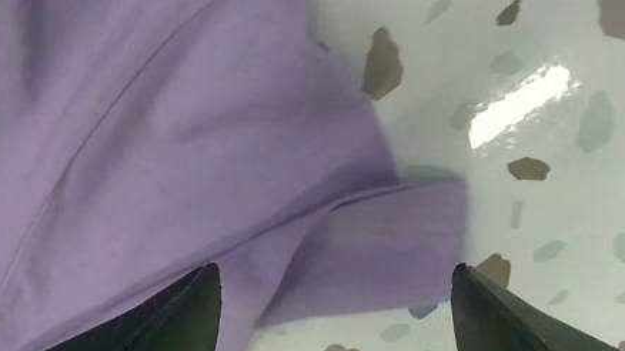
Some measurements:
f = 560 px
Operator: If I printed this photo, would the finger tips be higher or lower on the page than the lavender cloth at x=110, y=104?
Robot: Lower.
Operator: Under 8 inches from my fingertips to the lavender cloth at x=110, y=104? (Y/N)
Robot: Y.
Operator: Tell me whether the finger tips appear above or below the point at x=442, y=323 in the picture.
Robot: Above.
